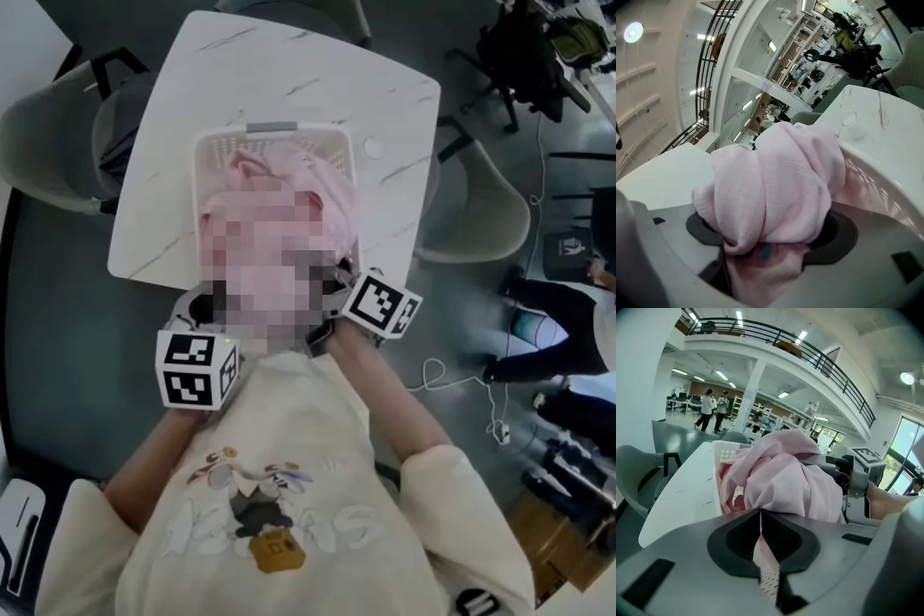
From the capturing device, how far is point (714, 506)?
0.959 feet

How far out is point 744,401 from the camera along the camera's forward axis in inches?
79.12

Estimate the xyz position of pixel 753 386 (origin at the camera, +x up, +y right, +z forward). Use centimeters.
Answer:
(190.9, -37.1, 185.1)

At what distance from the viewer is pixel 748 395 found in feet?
6.424

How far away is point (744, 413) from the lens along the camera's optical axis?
7.102ft

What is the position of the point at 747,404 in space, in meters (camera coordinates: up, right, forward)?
(1.501, -0.538, 2.055)

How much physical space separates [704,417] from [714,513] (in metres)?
3.586

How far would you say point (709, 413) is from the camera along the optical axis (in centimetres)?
258.7

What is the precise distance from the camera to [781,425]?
2525 millimetres

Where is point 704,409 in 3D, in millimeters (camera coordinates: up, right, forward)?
(1862, -2227, 2425)

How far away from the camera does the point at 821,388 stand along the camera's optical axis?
6.636ft

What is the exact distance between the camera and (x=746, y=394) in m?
1.926

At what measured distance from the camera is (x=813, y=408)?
7.828ft
